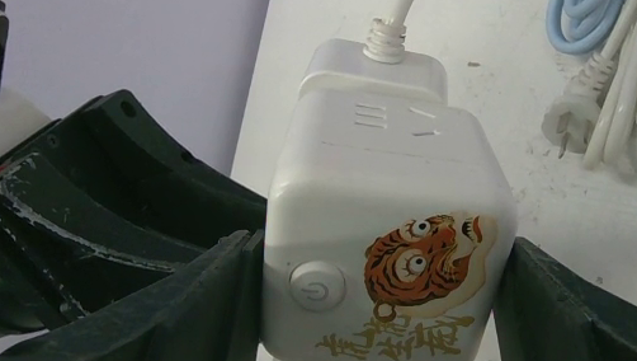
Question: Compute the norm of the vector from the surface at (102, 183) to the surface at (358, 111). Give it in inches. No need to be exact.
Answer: approx 5 in

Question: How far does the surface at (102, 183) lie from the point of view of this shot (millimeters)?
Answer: It's roughly 239 mm from the lens.

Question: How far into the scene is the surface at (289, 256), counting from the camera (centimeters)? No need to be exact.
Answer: Roughly 12 cm from the viewpoint.

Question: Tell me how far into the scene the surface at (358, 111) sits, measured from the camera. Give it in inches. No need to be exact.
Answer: Estimated at 6 in.

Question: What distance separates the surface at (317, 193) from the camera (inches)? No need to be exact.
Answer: The depth is 5 in.

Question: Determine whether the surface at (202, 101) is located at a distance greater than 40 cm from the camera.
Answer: Yes

